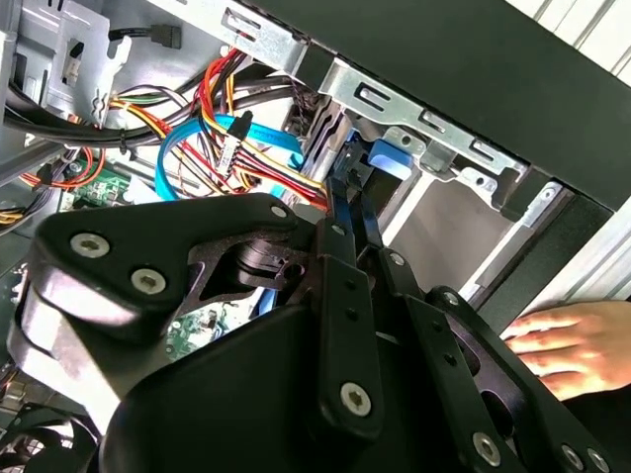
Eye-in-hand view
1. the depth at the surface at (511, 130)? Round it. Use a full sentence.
The z-distance from the camera to the surface at (511, 130) is 0.13 metres.
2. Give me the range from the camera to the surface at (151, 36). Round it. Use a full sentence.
The surface at (151, 36) appears at a camera distance of 0.26 metres.
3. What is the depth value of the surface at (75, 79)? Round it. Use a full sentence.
From where the picture was taken, the surface at (75, 79) is about 0.22 metres away.
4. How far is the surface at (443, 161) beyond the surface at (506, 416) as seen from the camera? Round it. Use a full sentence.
The surface at (443, 161) is more remote from the camera than the surface at (506, 416) by 0.07 metres.
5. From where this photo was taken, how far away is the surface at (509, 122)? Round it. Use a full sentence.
From where the picture was taken, the surface at (509, 122) is about 0.13 metres away.
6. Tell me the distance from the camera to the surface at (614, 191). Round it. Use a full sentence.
The range from the camera to the surface at (614, 191) is 0.14 metres.
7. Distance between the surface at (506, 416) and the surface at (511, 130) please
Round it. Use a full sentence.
A string stretched from the surface at (506, 416) to the surface at (511, 130) would measure 0.09 metres.
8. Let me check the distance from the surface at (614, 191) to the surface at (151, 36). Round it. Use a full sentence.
distance from the surface at (614, 191) to the surface at (151, 36) is roughly 0.28 metres
